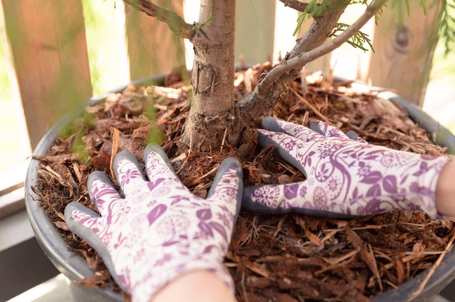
- How far is the gardening glove seen at column 344, row 173 from where the picture was taken?
A: 0.369 meters B: 0.237 meters C: 0.575 meters
- C
- Give the depth of the wood chip seen at column 114, row 150 relative to the camera.
A: 1.127 meters B: 0.671 meters
- B
- Who's closer to the camera, the point at column 162, row 219 or the point at column 51, row 211?
A: the point at column 162, row 219 B: the point at column 51, row 211
- A
- Tell me if the evergreen sprig seen at column 354, row 38 is beyond 0.4 meters from the camera.
A: No B: Yes
- B
- I'm wondering how far the wood chip seen at column 114, row 150 is from the gardening glove seen at column 344, row 173.
A: 0.260 meters B: 0.074 meters C: 0.139 meters D: 0.039 meters
- A
- Where along the depth axis is the point at column 230, row 123, counting from the camera?
A: 0.318 meters B: 0.668 meters
- B
- What's the distance from my viewpoint to the point at column 289, row 206?
A: 0.139 meters B: 0.286 meters C: 0.591 meters
- C
